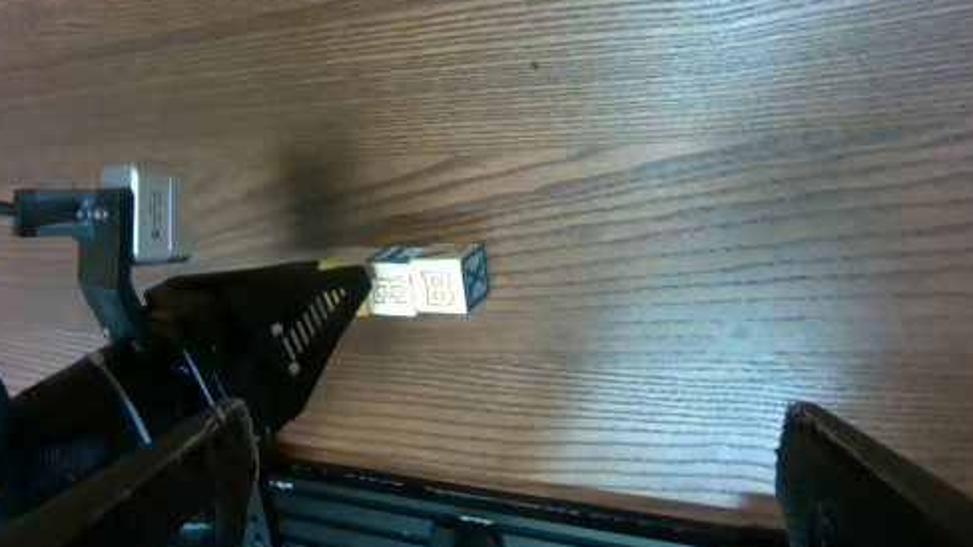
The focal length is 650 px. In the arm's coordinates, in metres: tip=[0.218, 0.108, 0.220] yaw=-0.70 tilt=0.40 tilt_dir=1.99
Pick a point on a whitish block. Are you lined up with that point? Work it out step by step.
Whitish block: pixel (449, 264)
Where the gripper would land: (688, 157)
Offset right in the picture: about -0.111 m
Offset up in the picture: about -0.059 m
Picture right, in the arm's axes = (cos(yaw), sin(yaw)) = (cos(-0.70), sin(-0.70)) = (0.765, -0.644)
Picture up, in the arm's axes = (-sin(yaw), cos(yaw)) = (0.644, 0.765)
Move = offset right * picture right + offset up * picture up = -0.111 * (0.765, -0.644) + (-0.059) * (0.644, 0.765) = (-0.123, 0.026) m
Target = tip + move = (0.218, 0.108) + (-0.123, 0.026) = (0.095, 0.134) m
Length of the move = sqrt((-0.123)^2 + 0.026^2) = 0.126 m
Lined up (within 0.02 m)? 0.126 >= 0.02, so no
